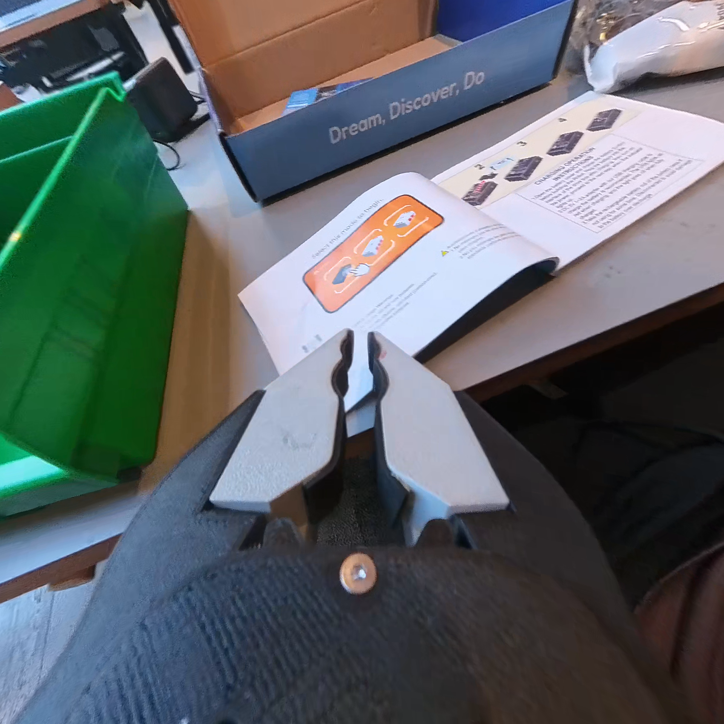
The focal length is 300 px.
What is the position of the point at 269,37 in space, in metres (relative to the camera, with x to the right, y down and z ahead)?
(-0.112, -0.393, 0.367)

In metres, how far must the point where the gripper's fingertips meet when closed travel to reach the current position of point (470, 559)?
0.113

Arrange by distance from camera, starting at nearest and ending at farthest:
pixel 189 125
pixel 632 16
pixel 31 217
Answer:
pixel 31 217 < pixel 632 16 < pixel 189 125

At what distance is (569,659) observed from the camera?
0.135ft

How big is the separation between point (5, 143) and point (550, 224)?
1.414ft

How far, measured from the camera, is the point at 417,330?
0.168 metres

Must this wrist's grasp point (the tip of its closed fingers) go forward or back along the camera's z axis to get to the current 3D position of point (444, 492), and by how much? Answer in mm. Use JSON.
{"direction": "back", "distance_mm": 86}

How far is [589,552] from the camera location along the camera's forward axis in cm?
5.6

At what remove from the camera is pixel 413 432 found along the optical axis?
8.1 cm

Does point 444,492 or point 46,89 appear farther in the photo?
point 46,89

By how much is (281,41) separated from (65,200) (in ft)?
1.250

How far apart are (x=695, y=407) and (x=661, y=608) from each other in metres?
0.133

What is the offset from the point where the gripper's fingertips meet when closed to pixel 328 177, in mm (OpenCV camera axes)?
(-32, -163, 141)

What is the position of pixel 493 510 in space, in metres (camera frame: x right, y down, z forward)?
(0.027, 0.031, 0.063)

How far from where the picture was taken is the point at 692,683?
153 mm

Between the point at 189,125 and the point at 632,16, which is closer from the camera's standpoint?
the point at 632,16

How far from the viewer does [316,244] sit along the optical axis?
221mm

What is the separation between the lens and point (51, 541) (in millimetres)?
165

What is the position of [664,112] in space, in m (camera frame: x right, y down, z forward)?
(0.239, -0.197, 0.240)

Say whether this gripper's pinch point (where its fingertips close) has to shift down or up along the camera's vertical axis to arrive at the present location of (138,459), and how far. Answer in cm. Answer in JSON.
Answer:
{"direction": "down", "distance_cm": 6.8}

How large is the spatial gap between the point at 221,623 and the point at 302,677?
1.4 cm

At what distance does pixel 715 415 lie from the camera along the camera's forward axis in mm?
206

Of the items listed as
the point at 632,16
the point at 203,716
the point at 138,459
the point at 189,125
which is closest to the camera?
the point at 203,716

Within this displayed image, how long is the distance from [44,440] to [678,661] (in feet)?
1.037

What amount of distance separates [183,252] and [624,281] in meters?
0.335

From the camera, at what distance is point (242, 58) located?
0.369 meters

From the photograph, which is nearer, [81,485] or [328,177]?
[81,485]
